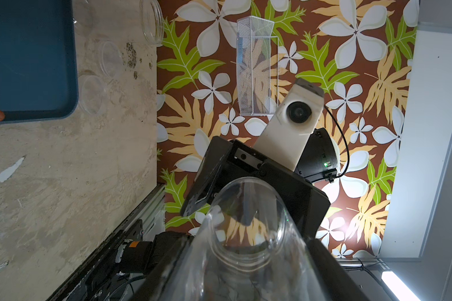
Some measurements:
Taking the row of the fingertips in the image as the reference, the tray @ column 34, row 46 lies above it.
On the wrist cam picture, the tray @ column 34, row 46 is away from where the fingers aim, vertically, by 3.1 in up.
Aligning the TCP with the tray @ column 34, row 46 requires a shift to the left.
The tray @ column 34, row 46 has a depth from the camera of 9.2 in.
